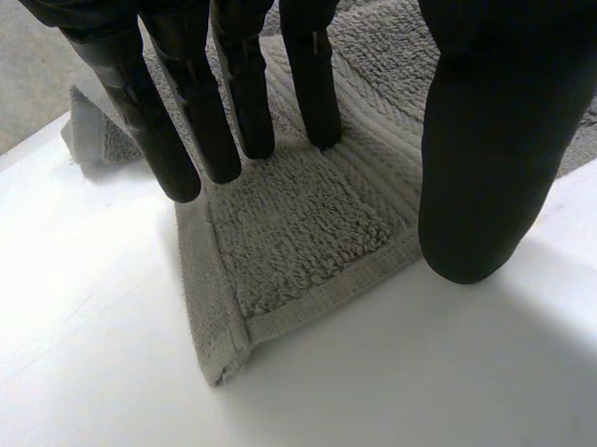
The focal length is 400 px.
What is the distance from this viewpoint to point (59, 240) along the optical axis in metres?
0.241

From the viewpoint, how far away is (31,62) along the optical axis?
0.552m

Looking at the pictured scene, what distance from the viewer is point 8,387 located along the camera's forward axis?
0.147 meters

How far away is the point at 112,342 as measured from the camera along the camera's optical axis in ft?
0.466

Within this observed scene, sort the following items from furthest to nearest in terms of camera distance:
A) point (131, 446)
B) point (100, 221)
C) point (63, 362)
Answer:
point (100, 221)
point (63, 362)
point (131, 446)

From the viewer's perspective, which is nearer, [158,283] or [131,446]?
[131,446]

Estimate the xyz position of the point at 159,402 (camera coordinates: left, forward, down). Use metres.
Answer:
(0.041, 0.117, 0.053)

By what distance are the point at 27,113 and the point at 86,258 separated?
49.7 centimetres

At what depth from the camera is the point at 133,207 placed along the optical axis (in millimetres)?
221

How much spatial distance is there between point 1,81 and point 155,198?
0.500m

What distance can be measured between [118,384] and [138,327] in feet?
0.067

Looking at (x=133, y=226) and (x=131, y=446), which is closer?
(x=131, y=446)

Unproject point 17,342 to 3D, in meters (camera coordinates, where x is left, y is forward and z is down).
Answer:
(0.121, 0.170, 0.051)

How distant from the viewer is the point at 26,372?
15.0cm

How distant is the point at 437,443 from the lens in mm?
89

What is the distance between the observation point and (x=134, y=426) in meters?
0.114

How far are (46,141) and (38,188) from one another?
0.628 ft
